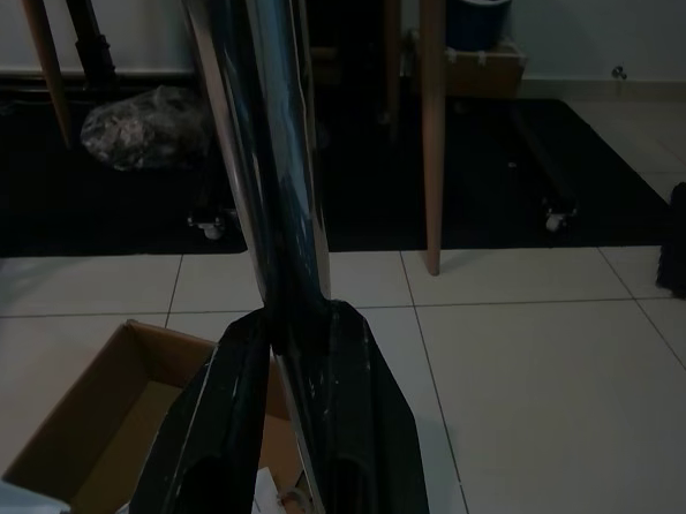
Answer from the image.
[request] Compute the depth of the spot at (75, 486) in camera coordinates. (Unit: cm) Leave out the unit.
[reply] 67.8
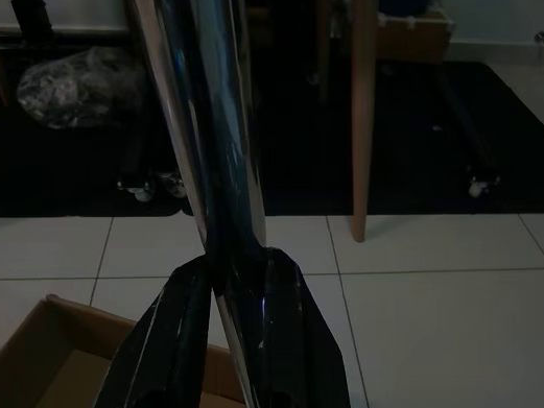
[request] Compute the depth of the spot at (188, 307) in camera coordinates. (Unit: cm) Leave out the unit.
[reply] 8.5
